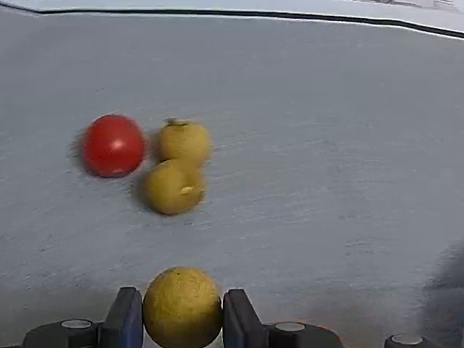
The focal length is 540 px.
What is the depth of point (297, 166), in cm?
29.5
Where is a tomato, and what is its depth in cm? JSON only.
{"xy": [111, 146], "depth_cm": 26.3}
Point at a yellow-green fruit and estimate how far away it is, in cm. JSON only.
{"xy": [181, 309], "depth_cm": 14.2}
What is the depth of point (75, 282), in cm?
23.9
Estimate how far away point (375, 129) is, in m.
0.319
